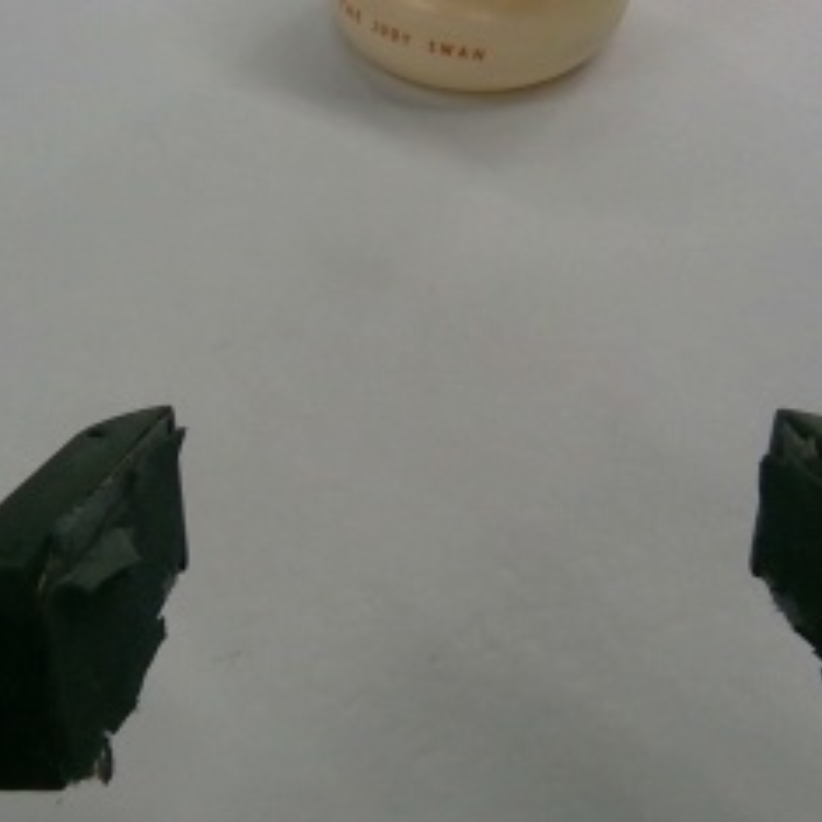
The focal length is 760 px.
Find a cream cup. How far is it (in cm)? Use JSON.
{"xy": [480, 43], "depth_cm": 22.7}
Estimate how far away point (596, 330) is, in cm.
20.0
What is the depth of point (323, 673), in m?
0.157
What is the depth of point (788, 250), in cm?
21.4
